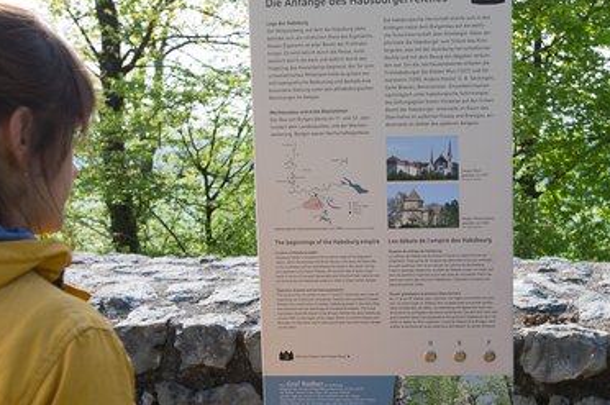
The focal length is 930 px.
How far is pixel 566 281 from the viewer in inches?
181

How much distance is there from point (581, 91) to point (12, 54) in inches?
420

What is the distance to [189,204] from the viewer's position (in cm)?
1354

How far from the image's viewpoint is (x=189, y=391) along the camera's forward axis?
403 centimetres

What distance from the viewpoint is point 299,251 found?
2.72m

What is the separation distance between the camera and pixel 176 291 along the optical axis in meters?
4.58

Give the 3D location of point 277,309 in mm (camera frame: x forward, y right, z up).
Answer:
(2744, -79, -314)

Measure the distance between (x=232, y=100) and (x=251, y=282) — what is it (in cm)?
862

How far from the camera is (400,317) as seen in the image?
2.67 m

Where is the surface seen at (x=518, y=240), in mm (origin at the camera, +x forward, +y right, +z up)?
(10859, 2532, -444)

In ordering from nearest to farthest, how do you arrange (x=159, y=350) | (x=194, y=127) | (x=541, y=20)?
1. (x=159, y=350)
2. (x=541, y=20)
3. (x=194, y=127)

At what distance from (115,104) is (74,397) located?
12.7m

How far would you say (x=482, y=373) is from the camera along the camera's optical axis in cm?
266

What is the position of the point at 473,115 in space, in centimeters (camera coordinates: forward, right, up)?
(259, 47, 24)

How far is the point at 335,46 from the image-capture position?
264cm

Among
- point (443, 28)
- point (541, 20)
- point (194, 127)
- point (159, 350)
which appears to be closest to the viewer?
point (443, 28)

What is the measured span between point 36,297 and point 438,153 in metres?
1.55

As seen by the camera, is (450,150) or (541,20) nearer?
(450,150)

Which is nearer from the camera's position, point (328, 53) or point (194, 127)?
point (328, 53)

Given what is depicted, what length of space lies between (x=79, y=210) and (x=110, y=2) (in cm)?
306

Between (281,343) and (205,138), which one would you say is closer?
(281,343)

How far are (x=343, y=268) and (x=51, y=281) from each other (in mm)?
1404

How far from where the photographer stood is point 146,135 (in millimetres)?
12834
